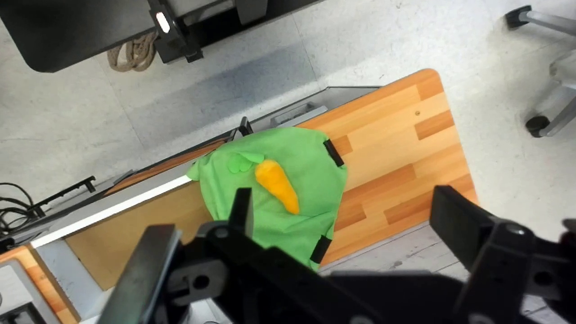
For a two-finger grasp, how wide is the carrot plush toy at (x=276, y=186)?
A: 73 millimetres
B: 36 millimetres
B

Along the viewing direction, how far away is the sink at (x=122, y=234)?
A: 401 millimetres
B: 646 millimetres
B

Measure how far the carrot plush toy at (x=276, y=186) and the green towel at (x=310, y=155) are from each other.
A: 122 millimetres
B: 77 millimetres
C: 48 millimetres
B

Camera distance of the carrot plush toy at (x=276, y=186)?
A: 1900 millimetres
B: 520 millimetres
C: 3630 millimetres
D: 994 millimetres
B

